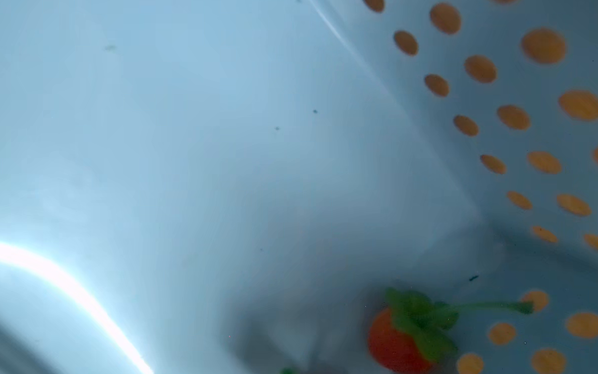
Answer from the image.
Which object, the surface at (x=425, y=129) or the surface at (x=133, y=241), has more distance to the camera? Answer: The surface at (x=425, y=129).
I want to know how far the surface at (x=93, y=294) is from the camera. Answer in centimeters. Roughly is fine. Answer: About 10 centimetres.
What's the spatial distance between the surface at (x=31, y=233) and the surface at (x=133, y=241) in centimeters? Roughly is fine. Answer: About 3 centimetres.
Estimate depth: the surface at (x=31, y=233). Answer in centimeters. Roughly is fine. Answer: About 9 centimetres.
What's the distance from my viewpoint to the surface at (x=113, y=126) in centimeters? Roughly is fine. Answer: About 10 centimetres.
What is the Euclidean distance between the surface at (x=425, y=129) and the surface at (x=31, y=35) in centimeters? Roughly is fine. Answer: About 13 centimetres.
